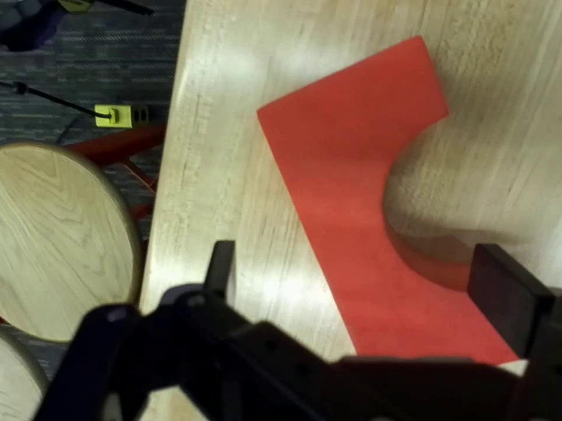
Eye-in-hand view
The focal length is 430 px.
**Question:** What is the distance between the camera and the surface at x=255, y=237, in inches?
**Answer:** 9

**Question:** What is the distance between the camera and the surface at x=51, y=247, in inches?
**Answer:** 26

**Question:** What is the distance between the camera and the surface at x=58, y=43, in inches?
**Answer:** 50

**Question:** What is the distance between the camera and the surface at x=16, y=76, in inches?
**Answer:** 52

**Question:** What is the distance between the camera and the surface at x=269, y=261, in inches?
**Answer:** 10

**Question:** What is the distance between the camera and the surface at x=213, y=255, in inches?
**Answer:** 6

